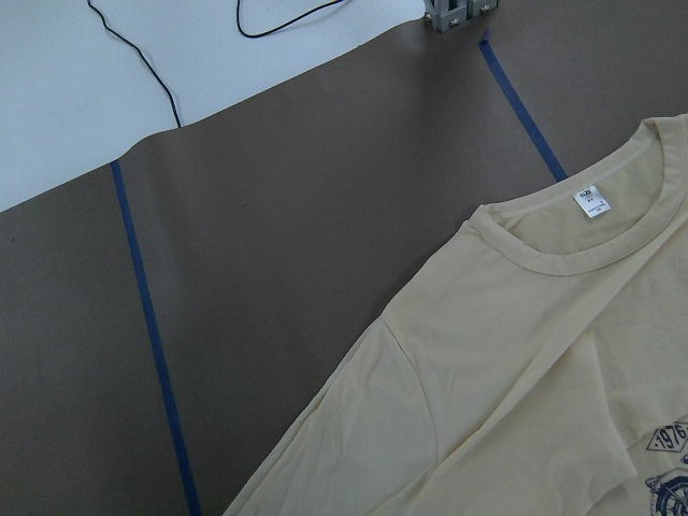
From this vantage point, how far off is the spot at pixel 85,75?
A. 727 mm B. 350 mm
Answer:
A. 727 mm
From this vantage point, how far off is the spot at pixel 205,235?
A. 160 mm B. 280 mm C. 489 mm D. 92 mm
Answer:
C. 489 mm
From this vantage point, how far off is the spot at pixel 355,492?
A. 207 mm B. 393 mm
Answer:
B. 393 mm
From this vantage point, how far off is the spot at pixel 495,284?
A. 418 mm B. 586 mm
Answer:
A. 418 mm
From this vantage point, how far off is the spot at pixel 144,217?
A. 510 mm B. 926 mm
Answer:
A. 510 mm
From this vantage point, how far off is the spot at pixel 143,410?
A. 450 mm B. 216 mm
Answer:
A. 450 mm
